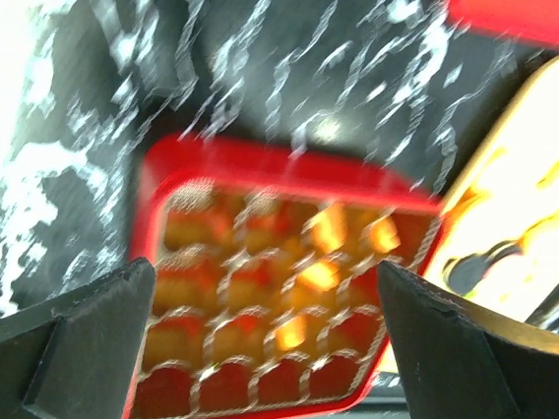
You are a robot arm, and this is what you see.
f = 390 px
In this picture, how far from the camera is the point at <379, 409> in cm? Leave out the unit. 44.7
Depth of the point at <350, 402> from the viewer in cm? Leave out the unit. 30.2
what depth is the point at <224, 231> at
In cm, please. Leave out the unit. 22.5
